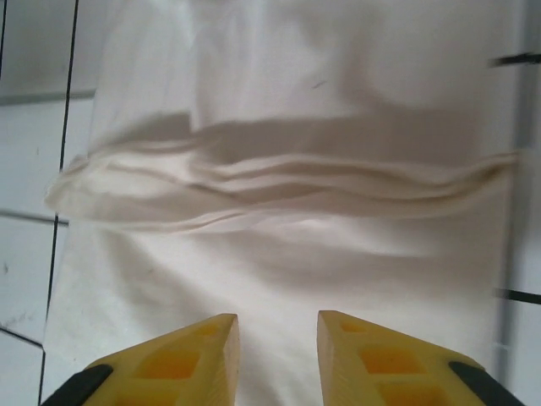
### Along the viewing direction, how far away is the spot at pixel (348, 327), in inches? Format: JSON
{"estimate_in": 3.1}

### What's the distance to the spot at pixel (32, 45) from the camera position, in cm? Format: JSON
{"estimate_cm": 28.2}

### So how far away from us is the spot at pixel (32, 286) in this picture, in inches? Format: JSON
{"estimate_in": 10.6}

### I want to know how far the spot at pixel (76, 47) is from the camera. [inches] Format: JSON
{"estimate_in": 10.2}

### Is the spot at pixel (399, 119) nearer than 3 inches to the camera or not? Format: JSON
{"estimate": false}

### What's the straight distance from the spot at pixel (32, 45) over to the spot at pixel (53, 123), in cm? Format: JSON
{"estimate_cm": 7.7}

